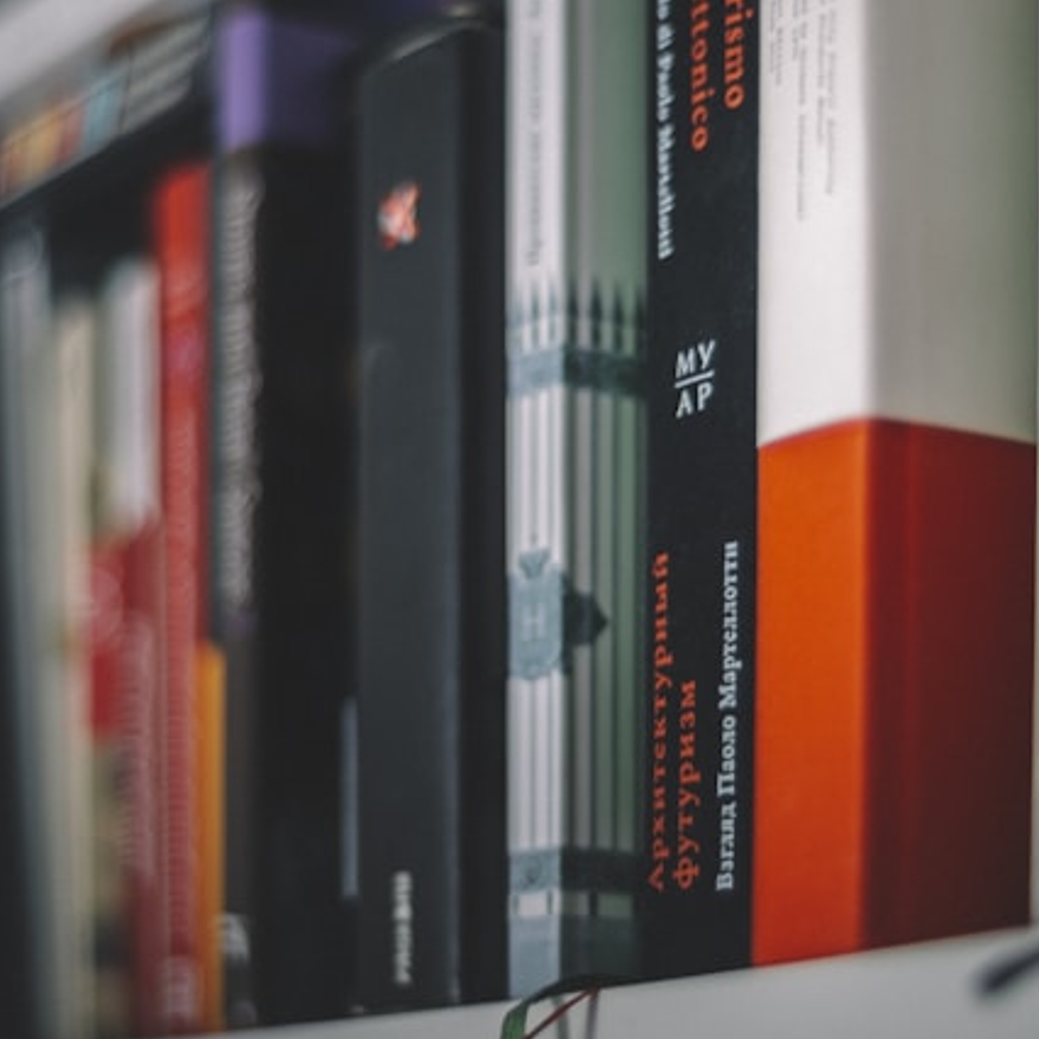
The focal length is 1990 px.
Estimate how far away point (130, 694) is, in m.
0.852
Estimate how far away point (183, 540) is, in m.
0.797
